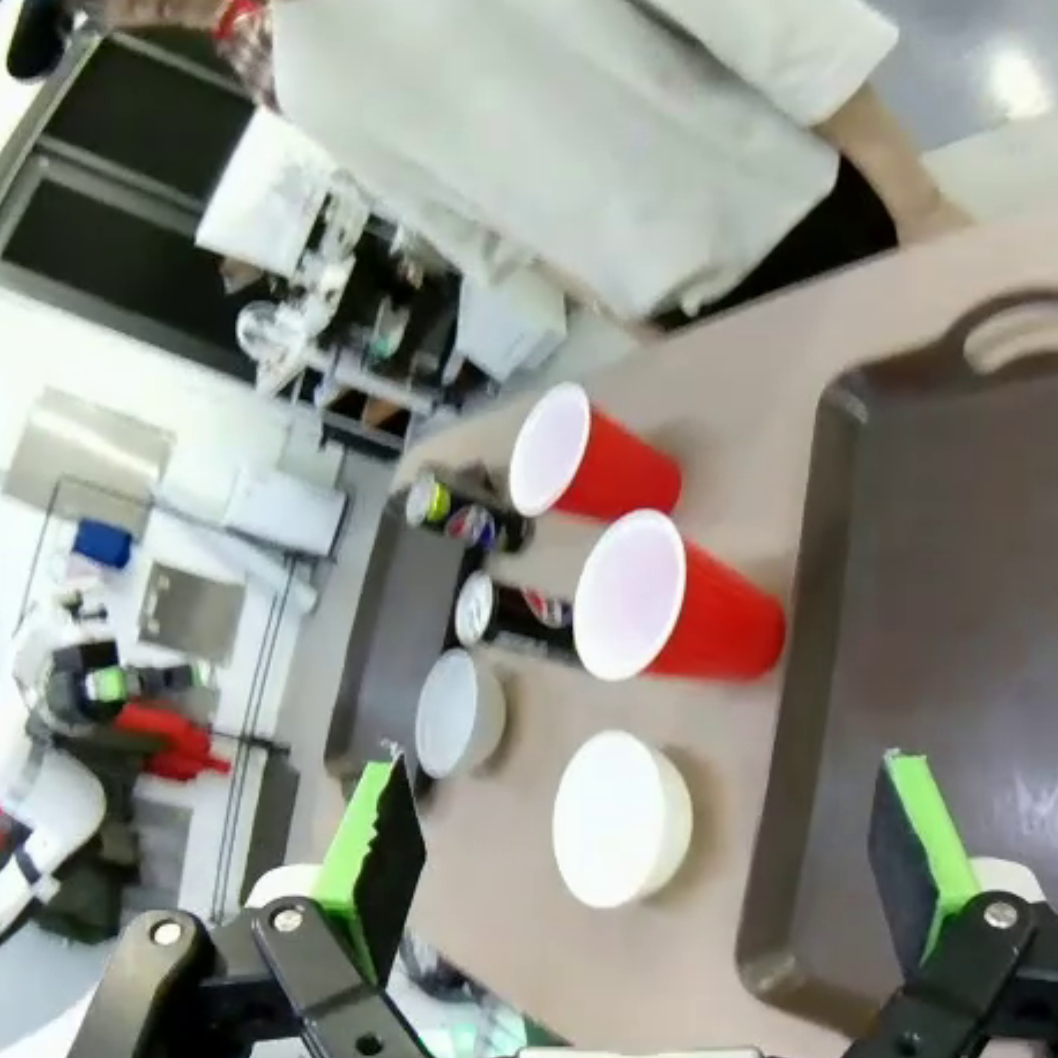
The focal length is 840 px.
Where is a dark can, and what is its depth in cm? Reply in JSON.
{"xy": [525, 622], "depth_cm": 60.9}
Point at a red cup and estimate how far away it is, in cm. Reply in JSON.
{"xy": [659, 606], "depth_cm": 49.7}
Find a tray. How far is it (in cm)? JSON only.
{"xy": [1045, 578], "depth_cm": 38.8}
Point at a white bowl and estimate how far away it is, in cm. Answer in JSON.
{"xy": [624, 807], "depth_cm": 52.2}
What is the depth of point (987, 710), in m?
0.39
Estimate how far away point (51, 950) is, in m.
3.63
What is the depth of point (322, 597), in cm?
458.2
